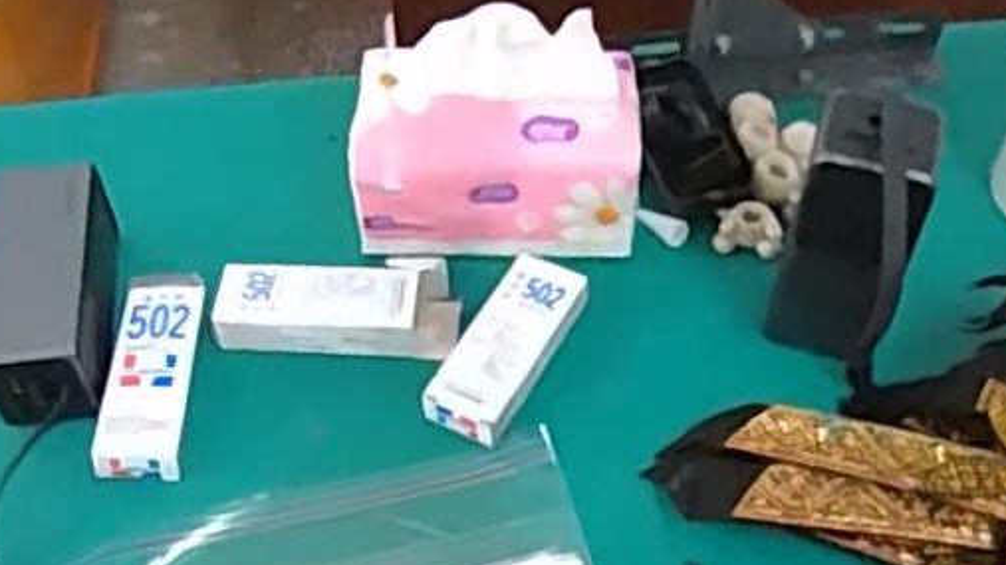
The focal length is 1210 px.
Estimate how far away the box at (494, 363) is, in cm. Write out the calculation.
Edges: (561, 265), (450, 431)
Real size: about 9.8 cm
Size in pixels = sqrt((561 - 450)^2 + (431 - 265)^2) = 200 px
Depth = focal length * real size / size in pixels = 1210 * 9.8 / 200 = 59.3 cm
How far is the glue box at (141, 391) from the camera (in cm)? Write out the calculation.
Edges: (162, 276), (133, 480)
Real size: about 9.9 cm
Size in pixels = sqrt((162 - 133)^2 + (480 - 276)^2) = 206 px
Depth = focal length * real size / size in pixels = 1210 * 9.9 / 206 = 58.2 cm
